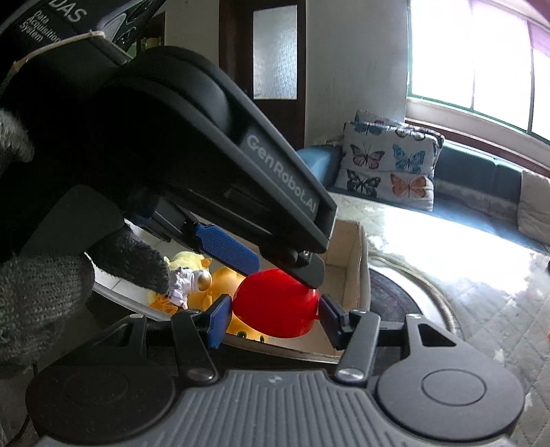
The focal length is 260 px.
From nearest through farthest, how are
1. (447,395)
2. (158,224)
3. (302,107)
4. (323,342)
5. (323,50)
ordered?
(447,395) → (158,224) → (323,342) → (323,50) → (302,107)

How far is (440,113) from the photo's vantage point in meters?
1.74

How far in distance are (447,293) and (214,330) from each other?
30.2cm

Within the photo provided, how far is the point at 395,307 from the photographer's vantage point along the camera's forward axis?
0.862ft

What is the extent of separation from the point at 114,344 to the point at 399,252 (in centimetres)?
37.2

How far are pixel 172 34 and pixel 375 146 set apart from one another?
2.45 metres

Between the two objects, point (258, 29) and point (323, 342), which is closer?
point (323, 342)

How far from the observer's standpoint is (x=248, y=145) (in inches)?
2.42

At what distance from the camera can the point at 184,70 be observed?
0.04 metres

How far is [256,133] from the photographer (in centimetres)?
6.2

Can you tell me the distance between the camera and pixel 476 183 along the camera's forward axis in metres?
1.29

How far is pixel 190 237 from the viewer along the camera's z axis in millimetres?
147

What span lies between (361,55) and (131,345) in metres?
2.03

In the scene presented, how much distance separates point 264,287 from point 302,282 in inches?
0.82

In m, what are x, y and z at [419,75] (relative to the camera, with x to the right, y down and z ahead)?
(1.370, -1.533, 1.763)

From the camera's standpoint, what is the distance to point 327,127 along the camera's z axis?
1.80 m

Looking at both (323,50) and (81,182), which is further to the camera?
(323,50)

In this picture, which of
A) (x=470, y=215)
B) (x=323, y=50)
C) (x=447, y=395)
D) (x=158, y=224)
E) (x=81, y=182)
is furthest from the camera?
(x=323, y=50)

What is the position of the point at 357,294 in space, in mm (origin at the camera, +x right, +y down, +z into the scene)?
(65, 44, 190)

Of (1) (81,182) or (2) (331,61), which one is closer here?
(1) (81,182)

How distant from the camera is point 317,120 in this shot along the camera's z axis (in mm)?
1817

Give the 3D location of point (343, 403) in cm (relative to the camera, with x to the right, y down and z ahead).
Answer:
(1.5, 3.6, 4.6)

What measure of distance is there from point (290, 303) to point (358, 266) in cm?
11.2
